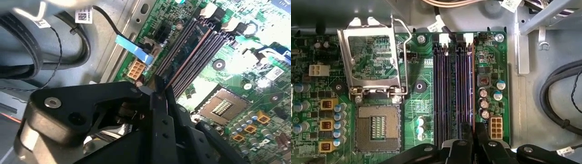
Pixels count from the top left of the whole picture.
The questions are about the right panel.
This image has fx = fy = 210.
width (the CPU socket at (377,127)) ... 4.0 cm
the stick at (473,88)–the CPU socket at (377,127) distance ... 9.3 cm
lens-to-CPU socket at (377,127) distance ... 18.5 cm
lens-to-stick at (473,88) distance ... 17.7 cm
